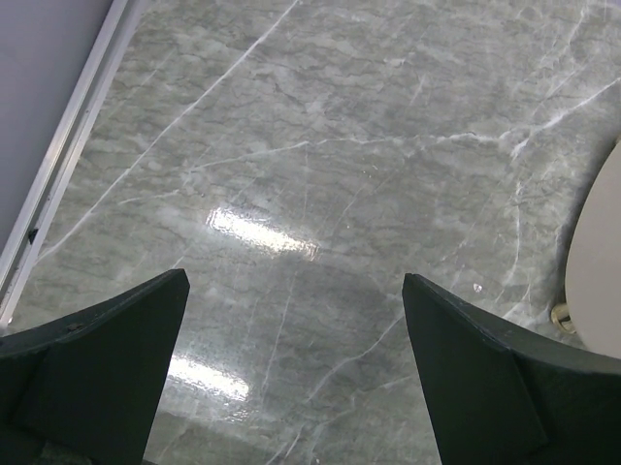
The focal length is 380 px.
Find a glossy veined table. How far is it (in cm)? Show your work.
Pixel: (310, 145)
Endpoints: (49, 232), (568, 232)
Span in the image = 568 - 49 = 519 px
Real span ≈ 40.6 cm
Depth = focal length · real span / span in the image = 380 · 40.6 / 519 = 29.7 cm
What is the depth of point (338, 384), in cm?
28.5
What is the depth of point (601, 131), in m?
0.314
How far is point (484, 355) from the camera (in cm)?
8.1
